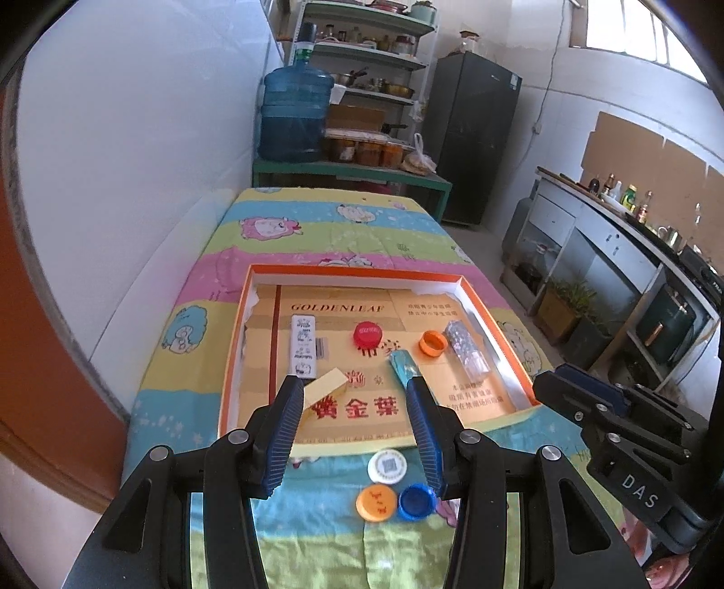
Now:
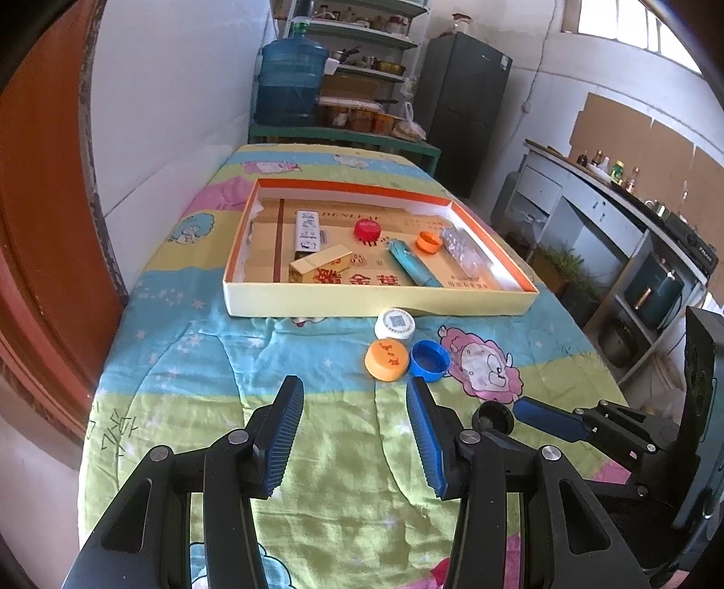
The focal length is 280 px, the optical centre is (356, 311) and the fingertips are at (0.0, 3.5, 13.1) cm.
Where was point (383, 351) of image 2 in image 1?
[373, 499]
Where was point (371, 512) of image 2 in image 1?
out of view
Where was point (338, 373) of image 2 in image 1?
[331, 517]
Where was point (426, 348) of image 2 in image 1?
[416, 490]
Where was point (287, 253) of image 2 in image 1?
[282, 374]
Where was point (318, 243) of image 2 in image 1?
[313, 365]
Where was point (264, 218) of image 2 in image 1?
[258, 319]
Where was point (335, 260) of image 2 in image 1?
[330, 392]
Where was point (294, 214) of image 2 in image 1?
[290, 315]
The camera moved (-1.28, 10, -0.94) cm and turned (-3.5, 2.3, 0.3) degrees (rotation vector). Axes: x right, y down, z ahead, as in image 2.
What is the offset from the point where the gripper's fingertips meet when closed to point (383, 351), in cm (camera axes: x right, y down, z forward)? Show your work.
In image 1: (373, 499)
Lens distortion: too large to triangulate
Depth ≈ 18.9 cm
Right of the camera = (x - centre x) · depth / focal length = (383 - 356) · 18.9 / 280 = 1.8 cm
Down from the camera = (y - centre y) · depth / focal length = (351 - 311) · 18.9 / 280 = 2.7 cm
From the fingertips = (right, down, depth) - fingertips = (1.8, 2.7, 18.9) - (0.0, 3.5, 13.1) = (1.8, -0.8, 5.8) cm
If I closed now, would that point be between the fingertips? no
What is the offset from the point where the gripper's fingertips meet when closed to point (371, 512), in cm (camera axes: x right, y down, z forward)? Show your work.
In image 1: out of view, so can't triangulate
Depth ≈ 12.0 cm
Right of the camera ≈ 0.8 cm
Down from the camera ≈ 10.6 cm
From the fingertips = (right, down, depth) - fingertips = (0.8, 10.6, 12.0) - (0.0, 3.5, 13.1) = (0.8, 7.1, -1.1) cm
If I closed now, would that point be between the fingertips? no
